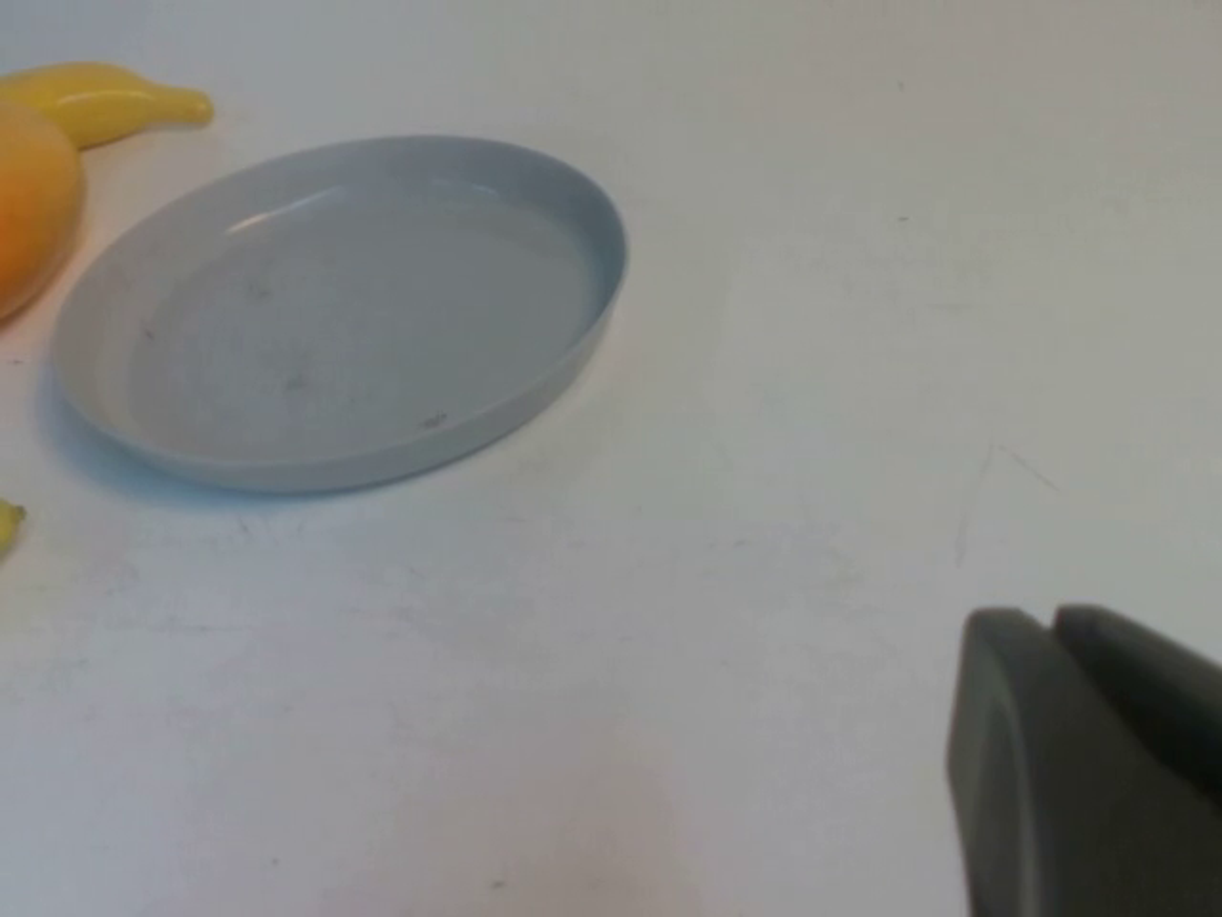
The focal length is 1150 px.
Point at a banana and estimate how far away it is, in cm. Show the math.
Pixel: (100, 104)
Edges: (106, 63), (106, 142)
Size in pixels = 142 - 63 = 79 px
True size: about 3.5 cm
Depth = focal length * true size / size in pixels = 1150 * 3.5 / 79 = 50.9 cm
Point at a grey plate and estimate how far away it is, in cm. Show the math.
Pixel: (350, 314)
Edges: (59, 387), (626, 245)
Size in pixels = sqrt((626 - 59)^2 + (387 - 245)^2) = 585 px
True size: about 18.3 cm
Depth = focal length * true size / size in pixels = 1150 * 18.3 / 585 = 36.0 cm
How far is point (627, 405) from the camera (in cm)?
34.9
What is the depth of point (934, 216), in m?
0.41
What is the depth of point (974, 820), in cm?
11.4
